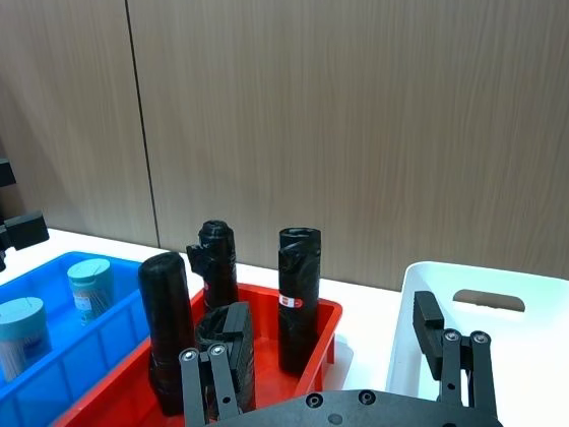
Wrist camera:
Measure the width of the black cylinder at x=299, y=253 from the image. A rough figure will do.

about 41 mm

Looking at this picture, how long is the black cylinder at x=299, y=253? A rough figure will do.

about 163 mm

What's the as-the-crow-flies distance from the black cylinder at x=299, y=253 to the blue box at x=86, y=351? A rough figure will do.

about 247 mm

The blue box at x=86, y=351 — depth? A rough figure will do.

about 417 mm

